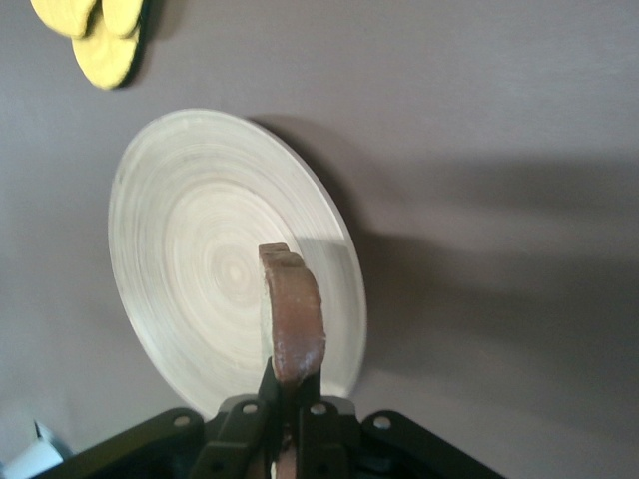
Query: Between the spot at pixel <303, 163> and the plate at <201, 240>, which is nearer the lens?
Result: The spot at pixel <303, 163>
Query: As seen in the photo, which lies farther from the camera: the spot at pixel <157, 15> or the spot at pixel <527, 260>?
Result: The spot at pixel <157, 15>
Query: So which is further, the spot at pixel <300, 358> or the spot at pixel <434, 103>?
Result: The spot at pixel <434, 103>
Query: So how far away from us is the spot at pixel <493, 390> in this picture (cm)?
Result: About 27.9 centimetres
Query: How far into the scene is the spot at pixel <377, 305>, counting from the camera (cm)?
Result: About 31.1 centimetres
